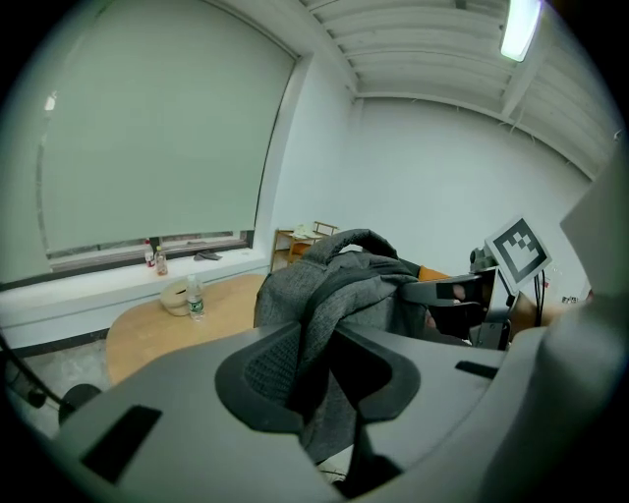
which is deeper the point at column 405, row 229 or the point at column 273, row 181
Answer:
the point at column 405, row 229
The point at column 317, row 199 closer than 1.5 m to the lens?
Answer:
no
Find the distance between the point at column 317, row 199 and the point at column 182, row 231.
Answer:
around 1.66 m
